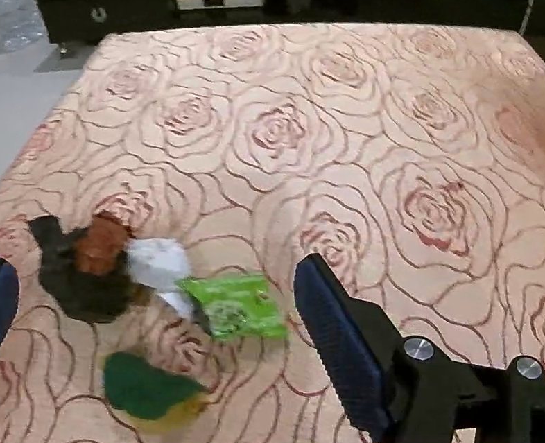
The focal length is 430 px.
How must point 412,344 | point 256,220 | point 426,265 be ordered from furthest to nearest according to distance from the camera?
point 256,220 > point 426,265 > point 412,344

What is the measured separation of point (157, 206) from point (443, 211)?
0.767 ft

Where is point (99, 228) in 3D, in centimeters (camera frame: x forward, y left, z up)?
(23.7, 10.0, -0.6)

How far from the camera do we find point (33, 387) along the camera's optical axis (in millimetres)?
235

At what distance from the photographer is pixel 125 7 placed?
1229mm

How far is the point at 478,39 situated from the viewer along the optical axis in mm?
516

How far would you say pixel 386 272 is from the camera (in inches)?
11.66

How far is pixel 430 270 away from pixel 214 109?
0.878ft

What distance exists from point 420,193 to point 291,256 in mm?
123

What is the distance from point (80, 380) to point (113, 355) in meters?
0.038

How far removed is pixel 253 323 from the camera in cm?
26.2

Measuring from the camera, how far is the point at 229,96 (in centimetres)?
44.6

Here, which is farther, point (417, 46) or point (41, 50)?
point (41, 50)

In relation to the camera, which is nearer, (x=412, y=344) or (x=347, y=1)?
(x=412, y=344)

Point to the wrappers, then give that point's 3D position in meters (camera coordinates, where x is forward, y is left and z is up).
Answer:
[160, 263], at (0.276, 0.073, -0.028)

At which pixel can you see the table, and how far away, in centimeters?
(403,184), 35.0 centimeters

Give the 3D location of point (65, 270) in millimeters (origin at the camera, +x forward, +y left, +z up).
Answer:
(232, 120, -32)

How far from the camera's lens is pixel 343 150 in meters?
0.381

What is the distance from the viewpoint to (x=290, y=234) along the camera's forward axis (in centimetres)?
32.1
